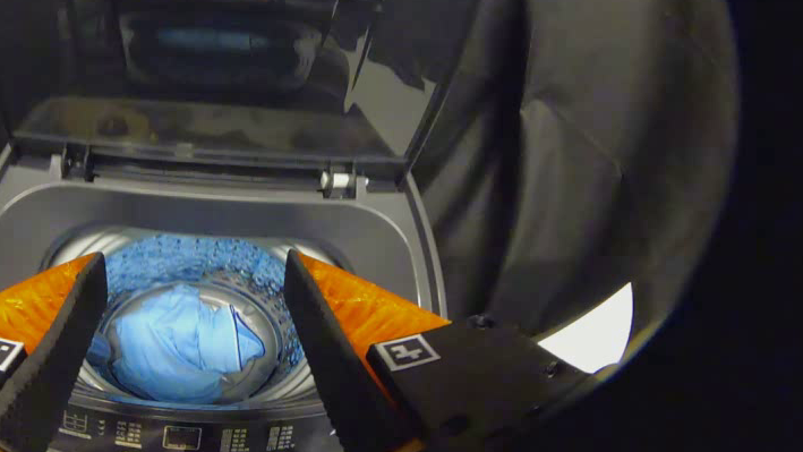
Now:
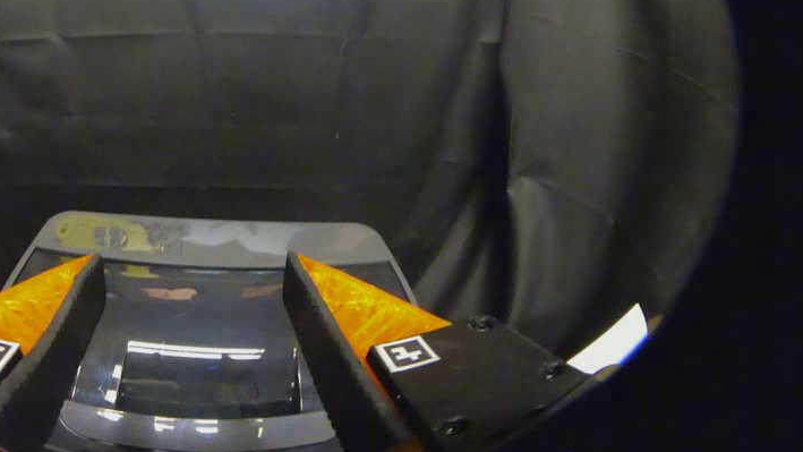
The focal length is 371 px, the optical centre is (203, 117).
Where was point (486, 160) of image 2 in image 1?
[499, 76]
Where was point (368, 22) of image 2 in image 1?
out of view
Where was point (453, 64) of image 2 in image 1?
out of view
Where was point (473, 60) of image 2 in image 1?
out of view
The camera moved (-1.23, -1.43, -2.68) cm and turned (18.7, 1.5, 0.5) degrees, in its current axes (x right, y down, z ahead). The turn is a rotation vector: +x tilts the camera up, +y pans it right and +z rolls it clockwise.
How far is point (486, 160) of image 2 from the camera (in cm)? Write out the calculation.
Same point in image 1: (499, 76)
Lens distortion: too large to triangulate
Depth by eye: about 71.6 cm
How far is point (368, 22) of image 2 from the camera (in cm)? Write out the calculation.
Same point in image 1: out of view, so can't triangulate
Depth by eye: about 69.1 cm
